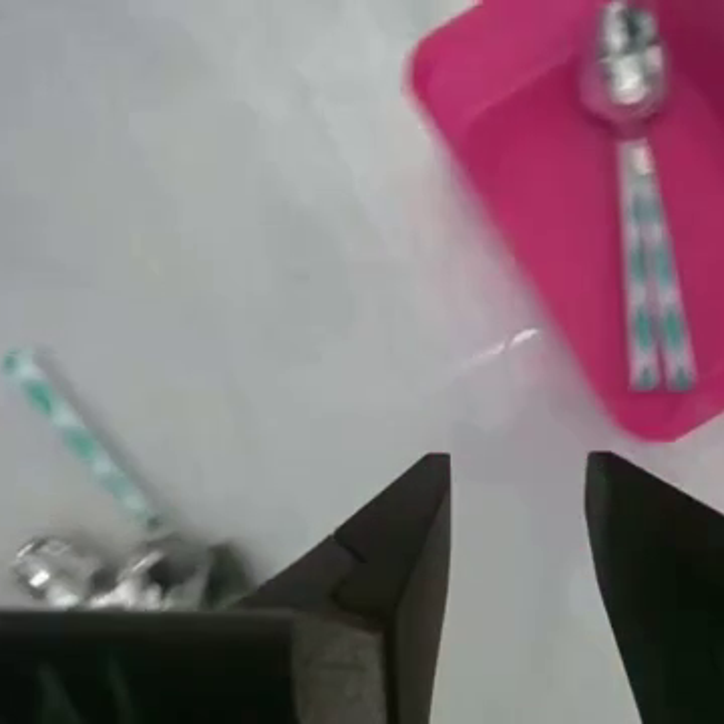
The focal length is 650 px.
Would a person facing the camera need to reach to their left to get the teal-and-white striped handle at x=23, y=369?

no

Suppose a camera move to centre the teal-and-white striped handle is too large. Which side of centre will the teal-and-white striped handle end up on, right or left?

right

